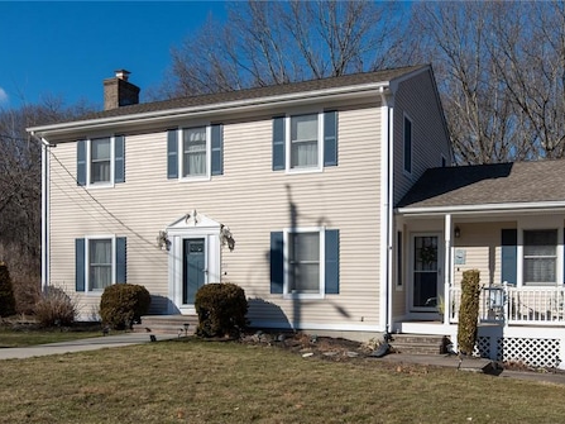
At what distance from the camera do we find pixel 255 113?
525 inches

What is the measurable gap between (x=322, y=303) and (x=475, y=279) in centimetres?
336

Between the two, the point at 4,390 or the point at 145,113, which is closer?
the point at 4,390

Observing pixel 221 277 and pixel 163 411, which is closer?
pixel 163 411

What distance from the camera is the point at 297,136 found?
12.9 metres

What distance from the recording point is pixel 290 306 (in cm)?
1285

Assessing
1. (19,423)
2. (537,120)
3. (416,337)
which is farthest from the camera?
(537,120)

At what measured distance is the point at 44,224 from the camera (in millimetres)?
16429

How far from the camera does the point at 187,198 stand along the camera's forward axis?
14.2m

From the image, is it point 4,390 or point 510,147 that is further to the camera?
point 510,147

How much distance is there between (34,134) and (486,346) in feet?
42.4

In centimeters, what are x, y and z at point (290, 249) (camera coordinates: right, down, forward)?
(17, 83, 1287)

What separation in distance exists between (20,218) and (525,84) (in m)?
24.7

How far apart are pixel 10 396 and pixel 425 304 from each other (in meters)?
8.65

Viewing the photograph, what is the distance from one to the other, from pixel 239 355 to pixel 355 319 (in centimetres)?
310

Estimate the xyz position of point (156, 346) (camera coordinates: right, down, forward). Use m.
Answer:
(-2.30, 2.46, 10.95)

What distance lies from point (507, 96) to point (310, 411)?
22.0 m

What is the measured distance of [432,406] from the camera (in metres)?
6.50

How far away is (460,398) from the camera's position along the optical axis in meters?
7.02

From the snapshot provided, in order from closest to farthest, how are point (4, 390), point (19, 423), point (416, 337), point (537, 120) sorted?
point (19, 423) → point (4, 390) → point (416, 337) → point (537, 120)

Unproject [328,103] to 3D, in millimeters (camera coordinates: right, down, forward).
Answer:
(978, -2326, 12462)

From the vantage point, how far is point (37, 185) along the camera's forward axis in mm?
28739

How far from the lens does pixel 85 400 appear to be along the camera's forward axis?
22.0ft
